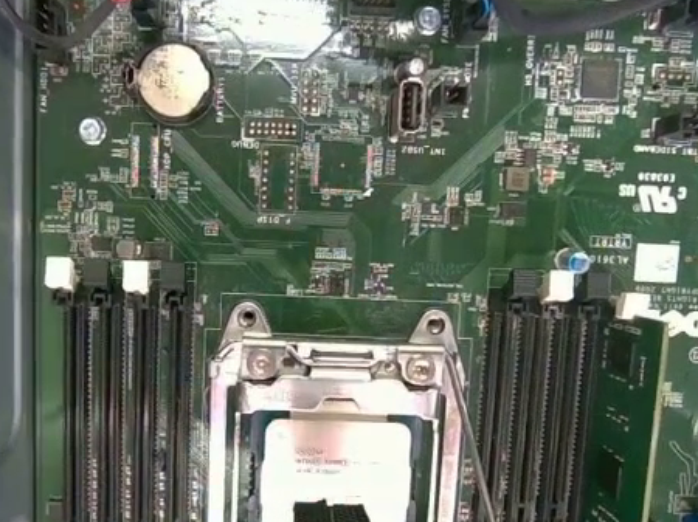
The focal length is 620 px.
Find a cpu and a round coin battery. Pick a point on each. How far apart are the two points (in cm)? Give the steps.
Cpu: at (334, 467), depth: about 18.3 cm
Round coin battery: at (172, 81), depth: about 17.2 cm
Gap in the image plane: about 12.1 cm
Depth gap = 18.3 - 17.2 = 1.1 cm
Total distance = sqrt(gap in the image plane^2 + depth gap^2) = sqrt(12.1^2 + 1.1^2) = 12.1 cm
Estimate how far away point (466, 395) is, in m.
0.188
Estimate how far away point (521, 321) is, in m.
0.184
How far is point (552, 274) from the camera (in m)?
0.168
